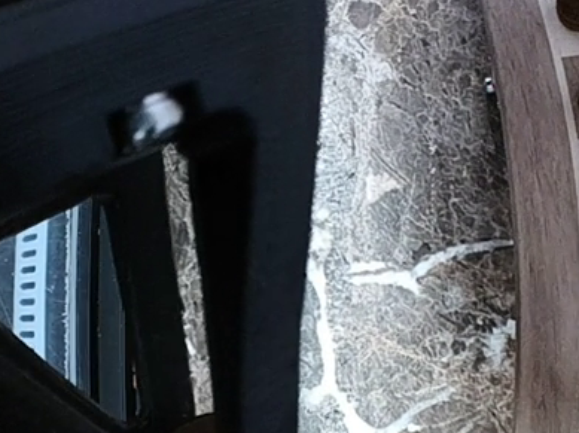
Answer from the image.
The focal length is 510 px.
### How far does point (109, 304) sit from point (478, 295)? (Unit: centimetres) Return JSON.
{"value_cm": 19.2}

### What's the camera depth reading for point (478, 295)? (Unit: centimetres) Return JSON.
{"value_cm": 18.5}

### I'm trying to figure out if point (109, 304) or point (280, 350) is closer to the camera. Which? Return JSON.
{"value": "point (280, 350)"}

### Where along the depth axis is point (460, 0), counting from the camera? (Unit: centimetres) Return JSON.
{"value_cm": 20.7}

### Between point (280, 350) and point (316, 429), what's the distance? (Unit: centimetres) Return JSON.
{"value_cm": 16.0}

### Let me know the depth of point (567, 24). (Unit: centimetres) Return JSON.
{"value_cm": 16.0}

### How far does the camera sit from point (207, 417)? (Unit: centimetres) Return JSON.
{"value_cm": 8.9}

### Checking: how far is point (316, 429) from my camera right now? (Unit: centimetres) Return JSON.
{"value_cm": 20.3}

